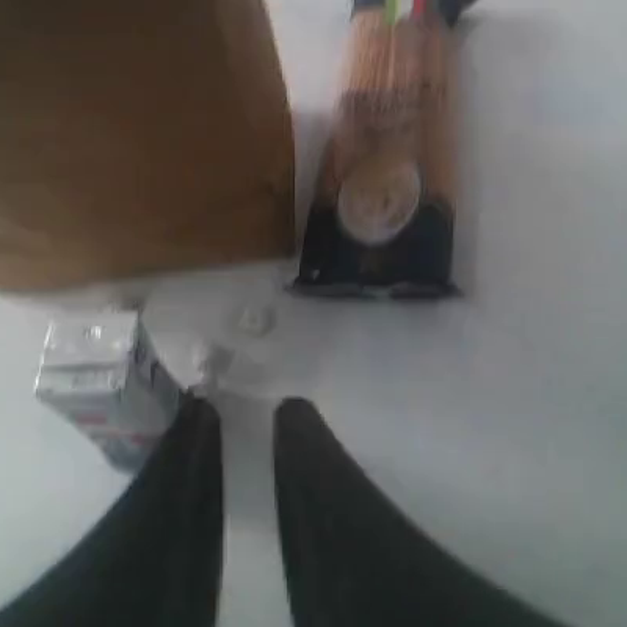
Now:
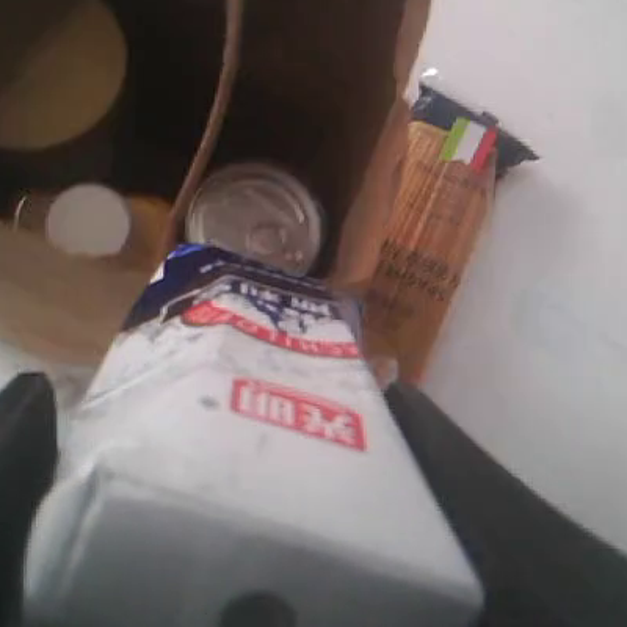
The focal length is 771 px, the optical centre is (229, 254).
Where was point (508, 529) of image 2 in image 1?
on the gripper
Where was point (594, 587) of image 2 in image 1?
on the gripper
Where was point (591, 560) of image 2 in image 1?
on the gripper
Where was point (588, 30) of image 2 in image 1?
out of view
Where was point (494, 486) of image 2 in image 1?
on the gripper
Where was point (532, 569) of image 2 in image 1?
on the gripper
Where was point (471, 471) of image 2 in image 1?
on the gripper
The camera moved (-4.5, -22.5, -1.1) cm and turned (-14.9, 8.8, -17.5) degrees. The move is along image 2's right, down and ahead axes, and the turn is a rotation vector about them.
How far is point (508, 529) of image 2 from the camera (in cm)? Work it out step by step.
Match in image 1: it moves with the camera, so can't triangulate
Estimated depth ≈ 7.4 cm
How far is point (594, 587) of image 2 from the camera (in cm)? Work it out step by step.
Match in image 1: it moves with the camera, so can't triangulate
Estimated depth ≈ 6.4 cm
